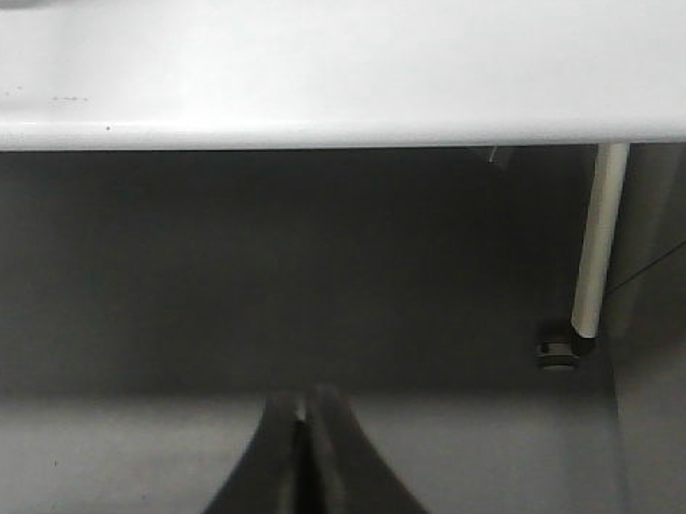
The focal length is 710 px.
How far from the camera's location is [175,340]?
111.5 cm

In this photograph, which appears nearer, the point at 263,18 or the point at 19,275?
the point at 263,18

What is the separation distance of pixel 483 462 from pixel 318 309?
0.338 meters

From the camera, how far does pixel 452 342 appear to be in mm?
1138

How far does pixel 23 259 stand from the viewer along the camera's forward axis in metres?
1.138

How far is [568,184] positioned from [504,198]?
10.7 cm

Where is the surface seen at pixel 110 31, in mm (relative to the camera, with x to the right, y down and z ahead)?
(-141, -138, 426)

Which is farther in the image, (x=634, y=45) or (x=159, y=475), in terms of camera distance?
(x=159, y=475)

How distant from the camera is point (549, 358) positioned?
3.643 feet

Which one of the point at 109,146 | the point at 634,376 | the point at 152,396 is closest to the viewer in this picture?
the point at 109,146

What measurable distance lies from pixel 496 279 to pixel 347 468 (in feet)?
3.656

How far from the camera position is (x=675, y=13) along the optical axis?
446 millimetres

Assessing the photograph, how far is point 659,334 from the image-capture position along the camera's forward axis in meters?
0.885

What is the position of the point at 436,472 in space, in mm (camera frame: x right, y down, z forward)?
(139, 323, 1081)

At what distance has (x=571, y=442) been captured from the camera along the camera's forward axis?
1.095 metres

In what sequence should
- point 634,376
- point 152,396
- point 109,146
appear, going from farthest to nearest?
point 152,396, point 634,376, point 109,146

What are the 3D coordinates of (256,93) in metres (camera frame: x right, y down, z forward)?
(-0.051, -0.097, 0.417)

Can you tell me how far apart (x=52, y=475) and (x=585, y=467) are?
0.790m

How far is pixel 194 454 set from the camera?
106.8 centimetres

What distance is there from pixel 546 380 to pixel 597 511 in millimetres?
195

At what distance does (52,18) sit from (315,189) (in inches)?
31.13

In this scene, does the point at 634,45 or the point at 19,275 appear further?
the point at 19,275

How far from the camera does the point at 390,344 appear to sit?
1.134 m
